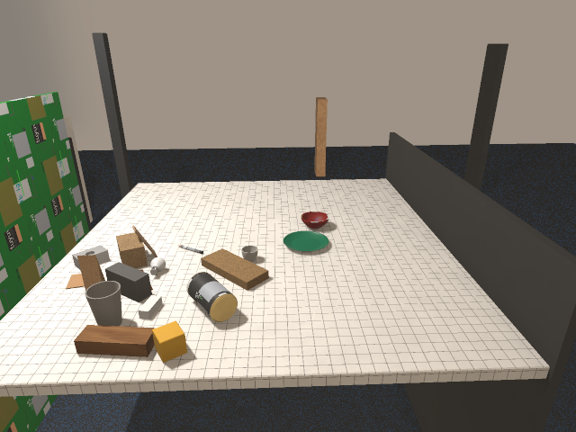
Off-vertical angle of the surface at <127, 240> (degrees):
90°
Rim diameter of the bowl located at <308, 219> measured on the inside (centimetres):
8.3 centimetres
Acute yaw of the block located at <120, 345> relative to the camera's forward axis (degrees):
85°
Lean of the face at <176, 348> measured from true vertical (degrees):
0°
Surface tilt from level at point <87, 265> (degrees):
90°
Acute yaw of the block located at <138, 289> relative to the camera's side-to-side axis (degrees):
32°
